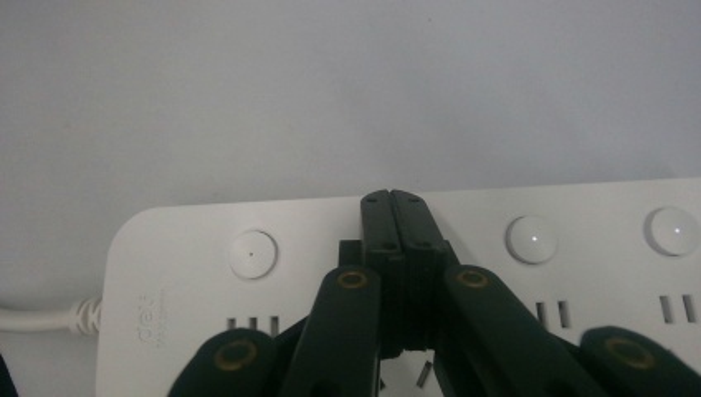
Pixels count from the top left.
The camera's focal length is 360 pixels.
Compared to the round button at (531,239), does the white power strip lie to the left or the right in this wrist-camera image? left
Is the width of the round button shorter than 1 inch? yes
